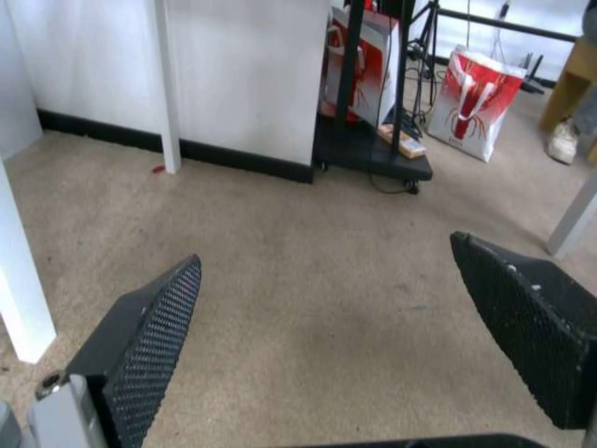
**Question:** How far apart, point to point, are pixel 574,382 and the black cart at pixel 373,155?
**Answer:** 1029 mm.

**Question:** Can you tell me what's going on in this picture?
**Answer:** A robot gripper's two black fingers are held above a beige floor, with white legs, a white panel, a black wheeled stand and red and white bags in the background.

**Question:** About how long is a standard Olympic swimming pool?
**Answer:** 50 metres

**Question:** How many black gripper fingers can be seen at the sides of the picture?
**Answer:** Two fingers

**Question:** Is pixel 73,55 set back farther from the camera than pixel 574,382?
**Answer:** Yep.

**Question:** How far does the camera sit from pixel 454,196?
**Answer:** 1112 mm.

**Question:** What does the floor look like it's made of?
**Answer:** It looks like it's covered in beige carpet.

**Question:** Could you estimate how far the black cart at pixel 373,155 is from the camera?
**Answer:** 1052 mm.

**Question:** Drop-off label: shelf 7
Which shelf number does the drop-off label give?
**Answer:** Shelf 7

